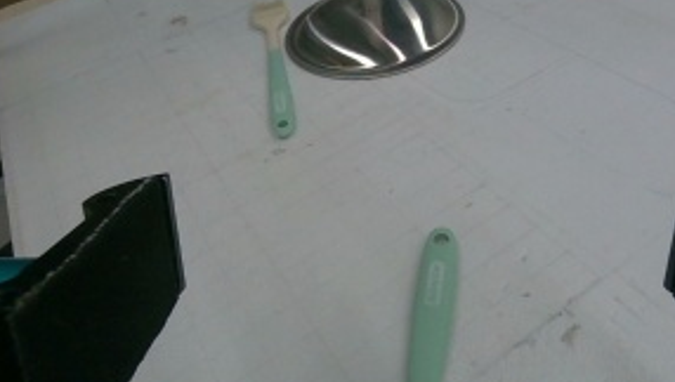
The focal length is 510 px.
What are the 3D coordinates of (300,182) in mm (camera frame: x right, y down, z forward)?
(-21, -5, 307)

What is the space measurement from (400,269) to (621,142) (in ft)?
0.49

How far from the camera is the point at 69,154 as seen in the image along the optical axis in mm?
371

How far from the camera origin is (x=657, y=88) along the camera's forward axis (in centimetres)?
30.4

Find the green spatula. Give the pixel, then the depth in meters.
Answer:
[428,343], 0.217 meters

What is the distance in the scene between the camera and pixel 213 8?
0.49 metres

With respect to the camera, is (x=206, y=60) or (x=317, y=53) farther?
(x=206, y=60)

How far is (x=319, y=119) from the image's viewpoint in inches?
13.59

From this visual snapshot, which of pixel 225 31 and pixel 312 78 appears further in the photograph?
pixel 225 31

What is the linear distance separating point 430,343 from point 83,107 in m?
0.33

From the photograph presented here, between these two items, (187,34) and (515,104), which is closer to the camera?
(515,104)

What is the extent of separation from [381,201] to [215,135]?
0.14 meters

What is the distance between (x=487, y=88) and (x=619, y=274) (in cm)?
15.5

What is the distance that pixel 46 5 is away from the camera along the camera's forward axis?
57.2cm

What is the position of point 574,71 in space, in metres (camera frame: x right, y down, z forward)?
(0.159, -0.080, 0.330)

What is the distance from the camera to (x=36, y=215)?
13.02 inches

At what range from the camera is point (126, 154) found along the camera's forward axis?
1.177 ft

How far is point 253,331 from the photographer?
244 mm
